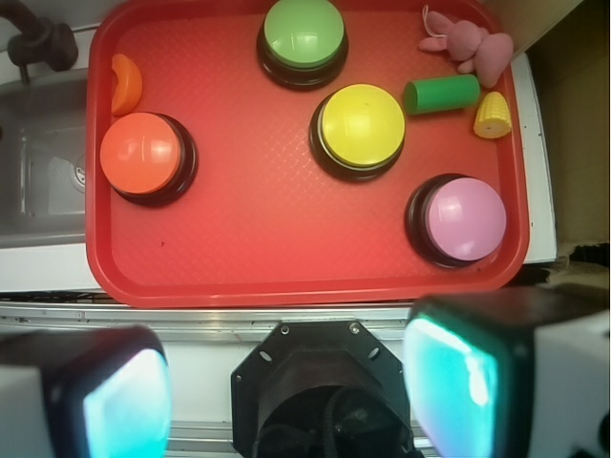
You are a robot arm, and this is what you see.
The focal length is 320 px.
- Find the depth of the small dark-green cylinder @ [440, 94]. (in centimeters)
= 27.6
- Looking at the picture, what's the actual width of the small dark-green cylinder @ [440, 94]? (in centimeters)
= 3.0
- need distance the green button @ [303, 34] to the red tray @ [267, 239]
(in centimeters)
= 19.0
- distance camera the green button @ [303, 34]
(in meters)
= 0.275
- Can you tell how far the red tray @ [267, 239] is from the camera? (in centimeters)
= 30.4
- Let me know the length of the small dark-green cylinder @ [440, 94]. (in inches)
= 2.8
